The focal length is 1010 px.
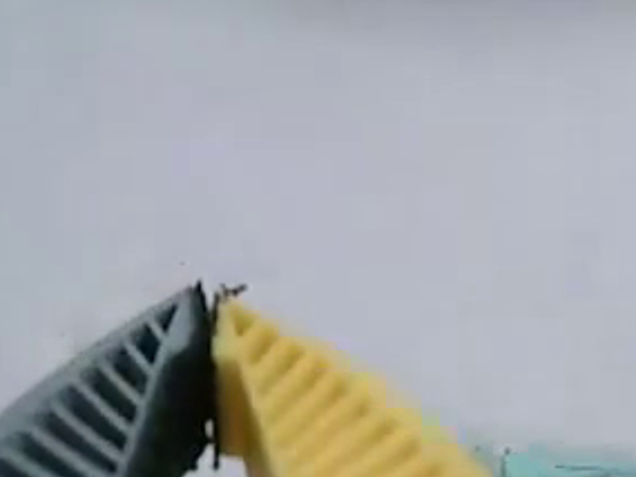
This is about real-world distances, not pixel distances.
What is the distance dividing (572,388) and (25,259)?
9.15 inches

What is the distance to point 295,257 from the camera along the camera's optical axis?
0.426m

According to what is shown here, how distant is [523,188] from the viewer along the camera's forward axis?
432 millimetres

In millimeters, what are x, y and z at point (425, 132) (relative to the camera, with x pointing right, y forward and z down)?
(48, 447, -47)

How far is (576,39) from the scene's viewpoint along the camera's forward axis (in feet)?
1.515

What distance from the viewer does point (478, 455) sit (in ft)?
1.267

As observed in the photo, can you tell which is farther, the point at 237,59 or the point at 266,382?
the point at 237,59

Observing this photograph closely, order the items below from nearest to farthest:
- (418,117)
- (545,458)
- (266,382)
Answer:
(266,382) < (545,458) < (418,117)

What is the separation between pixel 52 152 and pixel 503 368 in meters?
0.221

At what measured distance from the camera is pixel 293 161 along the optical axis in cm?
44.6

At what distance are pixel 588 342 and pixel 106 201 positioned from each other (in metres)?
0.211

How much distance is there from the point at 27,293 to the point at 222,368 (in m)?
0.326

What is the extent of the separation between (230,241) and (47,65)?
13.4cm

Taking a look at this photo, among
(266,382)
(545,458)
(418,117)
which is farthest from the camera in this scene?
(418,117)

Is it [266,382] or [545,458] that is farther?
[545,458]

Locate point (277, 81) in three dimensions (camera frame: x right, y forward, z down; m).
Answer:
(-0.019, 0.464, -0.073)

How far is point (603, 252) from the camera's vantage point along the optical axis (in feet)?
1.367

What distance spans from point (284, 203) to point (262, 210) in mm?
10

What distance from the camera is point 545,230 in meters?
0.423

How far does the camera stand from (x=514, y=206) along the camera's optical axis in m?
0.429

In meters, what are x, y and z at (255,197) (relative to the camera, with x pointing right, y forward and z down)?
(-0.027, 0.440, -0.018)

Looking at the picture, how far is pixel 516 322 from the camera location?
407 millimetres

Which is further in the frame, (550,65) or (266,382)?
(550,65)
